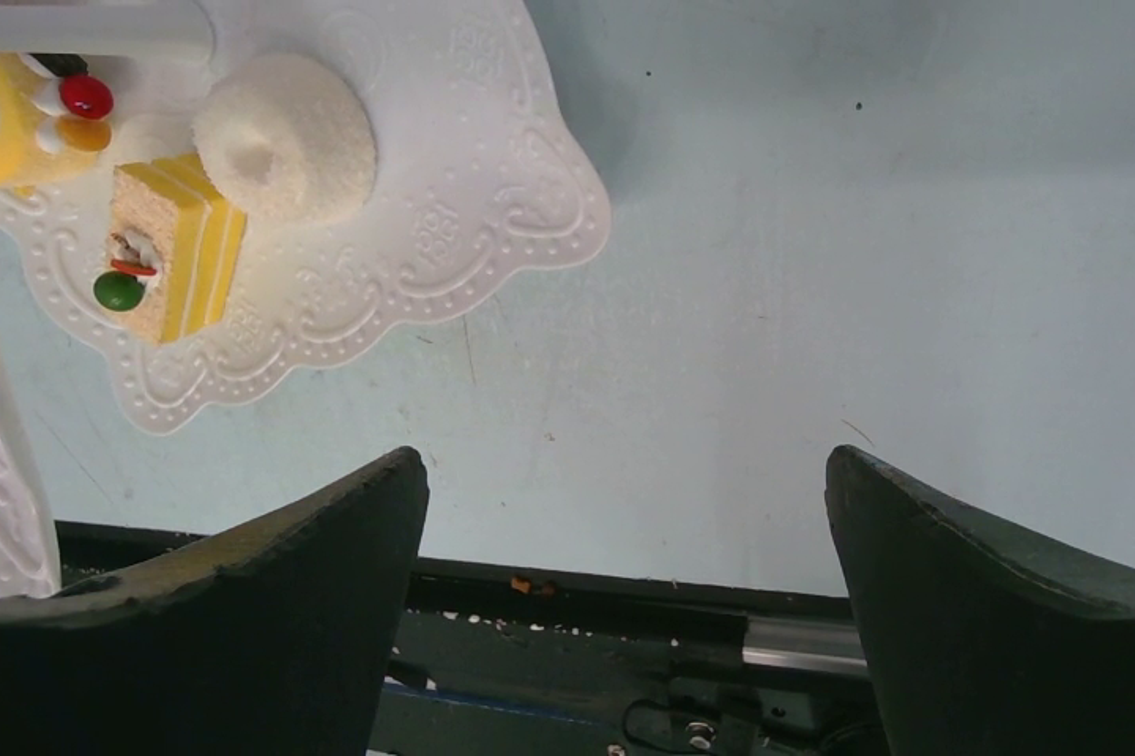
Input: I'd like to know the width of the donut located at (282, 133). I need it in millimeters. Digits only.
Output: 55
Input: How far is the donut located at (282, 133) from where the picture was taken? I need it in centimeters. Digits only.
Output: 21.2
